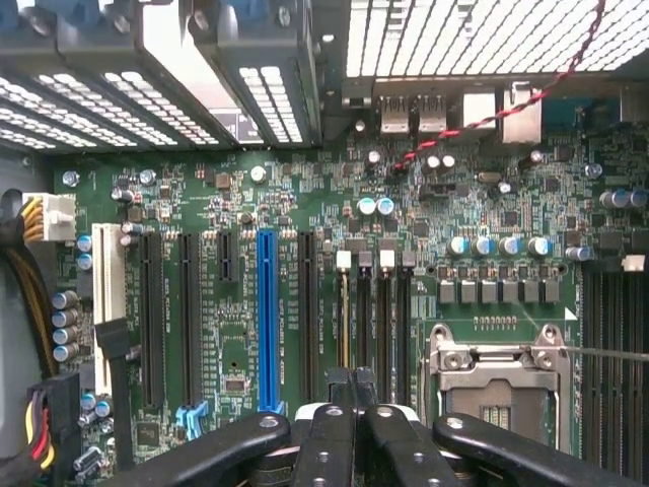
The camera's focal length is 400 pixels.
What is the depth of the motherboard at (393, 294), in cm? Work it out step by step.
Actual size ~ 27.0 cm
Endpoints: (57, 313), (582, 284)
Size in the image = sqrt((582 - 57)**2 + (313 - 284)**2) = 526 px
Depth = focal length * actual size / size in the image = 400 * 27.0 / 526 = 20.5 cm
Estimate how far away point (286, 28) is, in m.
0.10
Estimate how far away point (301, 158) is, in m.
0.21
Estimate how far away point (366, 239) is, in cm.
20.0
